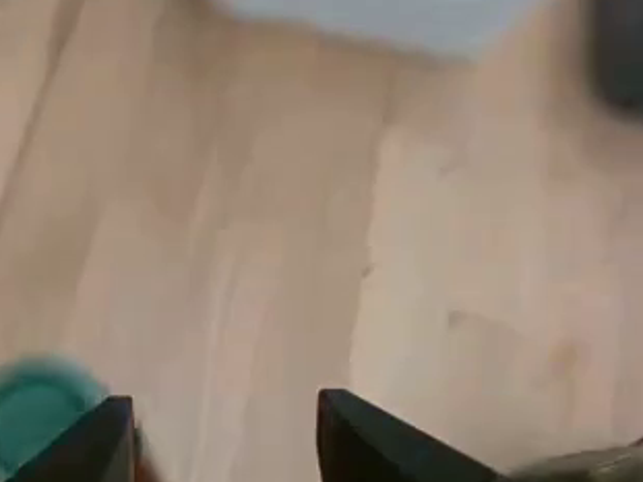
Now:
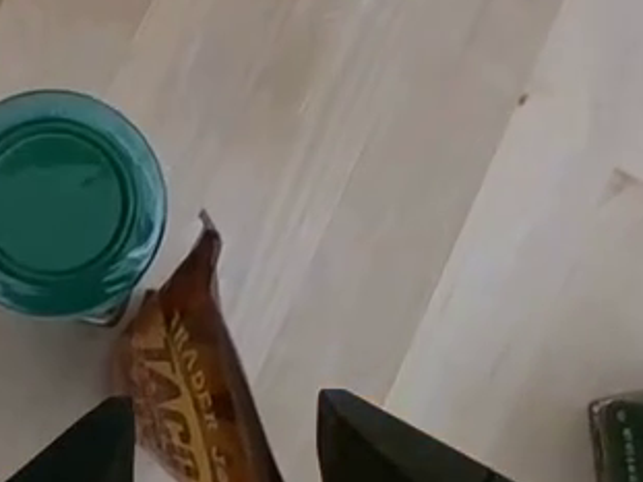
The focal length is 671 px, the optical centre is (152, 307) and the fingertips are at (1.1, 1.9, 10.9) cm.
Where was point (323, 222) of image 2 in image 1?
[243, 392]
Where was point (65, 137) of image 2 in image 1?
[40, 385]
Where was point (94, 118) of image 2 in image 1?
[57, 369]
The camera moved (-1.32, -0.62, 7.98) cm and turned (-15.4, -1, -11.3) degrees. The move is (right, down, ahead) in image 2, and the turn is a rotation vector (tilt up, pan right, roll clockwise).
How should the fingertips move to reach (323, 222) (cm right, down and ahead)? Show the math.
In image 1: (243, 392)
Lens distortion: small
With the camera's turn undone = (243, 392) rotated by (15.4, 1, 11.3) degrees = (254, 229)
Shift in x = 254 - 323 = -69 px
Pixels from centre = 254 - 152 = 102 px
Depth = (focal length * move right - pixels from centre * move ahead) / shift = (671 * (-1.32) - 102 * 7.98) / (-69) = (-885.72 - 813.96) / (-69) = -1699.68 / (-69) = 24.6 cm
Right of the camera = (x - centre x) * depth / focal length = (323 - 152) * 24.6 / 671 = 6.3 cm
Down from the camera = (y - centre y) * depth / focal length = (222 - 307) * 24.6 / 671 = -3.1 cm
Offset = (right, down, depth) - fingertips = (6.3, -3.1, 24.6) - (1.1, 1.9, 10.9) = (5.2, -5.0, 13.7) cm
If I closed now, would that point be between the fingertips? no
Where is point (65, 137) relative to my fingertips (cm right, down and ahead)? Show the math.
In image 1: (40, 385)
Lens distortion: small
With the camera's turn undone = (40, 385) rotated by (15.4, 1, 11.3) degrees = (56, 182)
Shift in y = 182 - 137 = 45 px
Pixels from centre = 182 - 307 = -125 px
Depth = (focal length * move down - pixels from centre * move ahead) / shift = (671 * (-0.62) - (-125) * 7.98) / 45 = (-416.02 - (-997.5)) / 45 = 581.48 / 45 = 12.9 cm
Right of the camera = (x - centre x) * depth / focal length = (65 - 152) * 12.9 / 671 = -1.7 cm
Down from the camera = (y - centre y) * depth / focal length = (137 - 307) * 12.9 / 671 = -3.3 cm
Offset = (right, down, depth) - fingertips = (-1.7, -3.3, 12.9) - (1.1, 1.9, 10.9) = (-2.8, -5.2, 2.0) cm
If I closed now, would that point be between the fingertips? no
